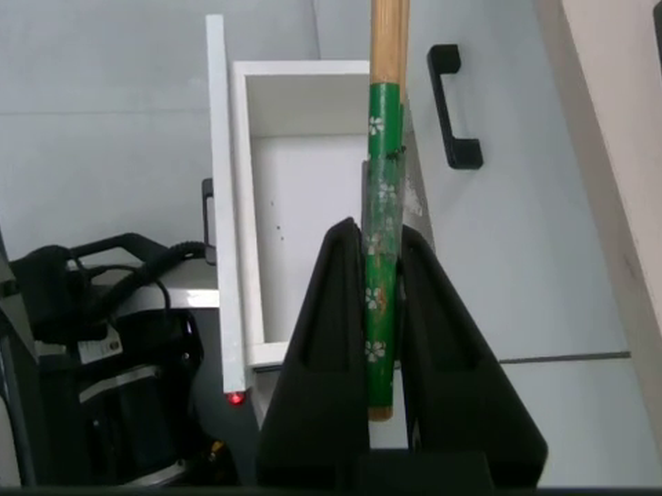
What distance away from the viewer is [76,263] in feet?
2.123

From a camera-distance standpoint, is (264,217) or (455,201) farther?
(264,217)

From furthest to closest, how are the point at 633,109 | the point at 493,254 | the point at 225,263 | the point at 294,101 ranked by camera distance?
the point at 294,101, the point at 225,263, the point at 493,254, the point at 633,109

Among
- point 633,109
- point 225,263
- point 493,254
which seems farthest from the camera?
point 225,263

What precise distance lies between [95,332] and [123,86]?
63.1cm

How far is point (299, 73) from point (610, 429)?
17.18 inches

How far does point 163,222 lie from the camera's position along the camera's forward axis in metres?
0.957

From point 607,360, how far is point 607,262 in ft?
0.167

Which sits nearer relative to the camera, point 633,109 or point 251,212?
point 633,109

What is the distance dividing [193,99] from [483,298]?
35.99 inches

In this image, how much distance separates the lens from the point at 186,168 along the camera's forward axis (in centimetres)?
99.2

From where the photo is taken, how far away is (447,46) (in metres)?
0.337

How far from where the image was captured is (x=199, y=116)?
3.364 feet

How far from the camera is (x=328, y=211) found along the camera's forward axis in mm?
594

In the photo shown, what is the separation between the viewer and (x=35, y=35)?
1.064 metres

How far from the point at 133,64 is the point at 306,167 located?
699 mm

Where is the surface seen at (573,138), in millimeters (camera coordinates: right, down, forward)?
(106, -48, 192)

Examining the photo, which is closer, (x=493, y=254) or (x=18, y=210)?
(x=493, y=254)

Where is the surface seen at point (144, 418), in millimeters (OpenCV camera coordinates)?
(-277, 252, 664)

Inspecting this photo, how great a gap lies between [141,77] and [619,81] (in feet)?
3.539

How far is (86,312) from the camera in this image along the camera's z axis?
64.3 cm

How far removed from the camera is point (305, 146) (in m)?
0.617

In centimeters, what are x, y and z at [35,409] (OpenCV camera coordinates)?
(-17.1, 9.4, 26.0)
